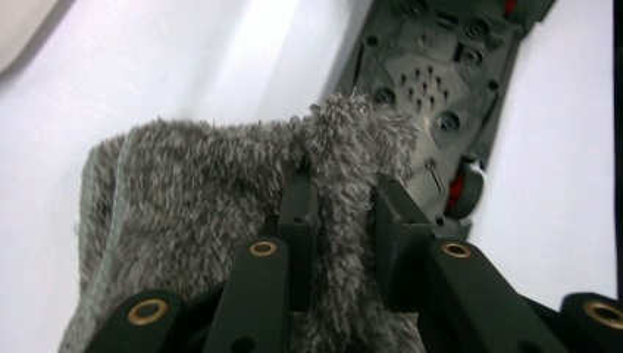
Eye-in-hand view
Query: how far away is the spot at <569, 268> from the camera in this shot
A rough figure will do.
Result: Around 14 cm.
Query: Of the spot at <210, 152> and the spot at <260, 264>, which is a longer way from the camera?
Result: The spot at <210, 152> is deeper.
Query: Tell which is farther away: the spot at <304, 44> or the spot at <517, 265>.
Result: The spot at <304, 44>.
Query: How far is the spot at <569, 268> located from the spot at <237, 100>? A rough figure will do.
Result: Somewhere around 18 cm.
